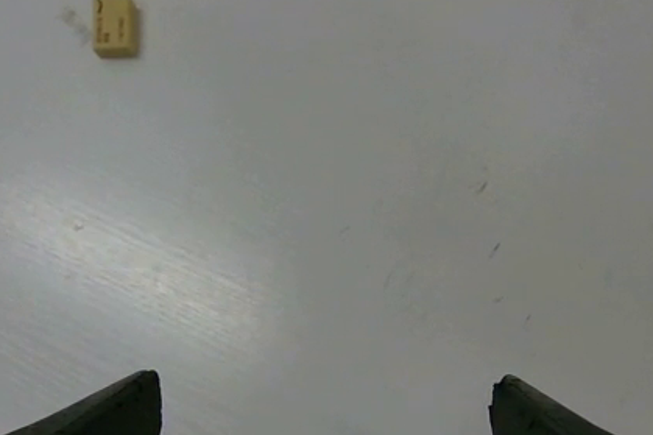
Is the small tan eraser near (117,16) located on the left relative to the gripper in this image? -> Yes
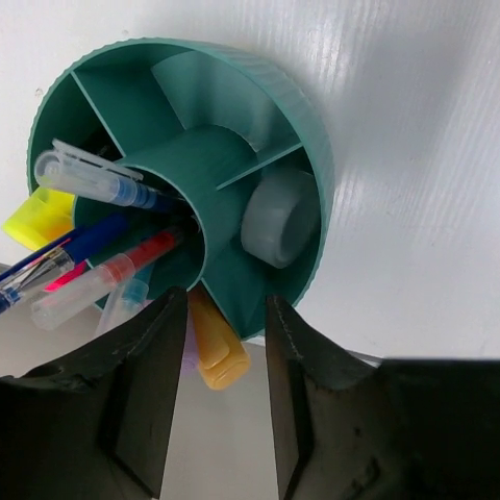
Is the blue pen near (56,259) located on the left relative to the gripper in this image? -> Yes
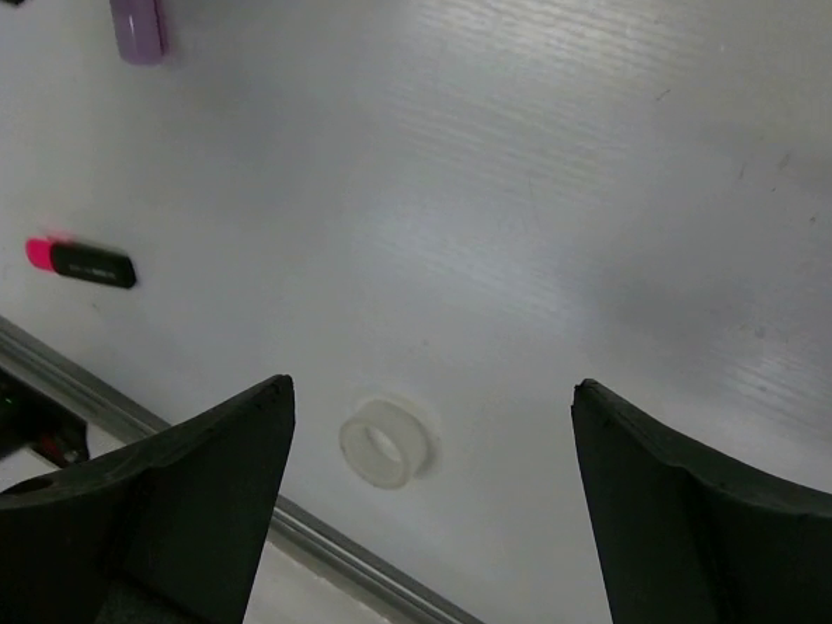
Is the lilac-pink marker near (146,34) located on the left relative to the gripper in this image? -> Yes
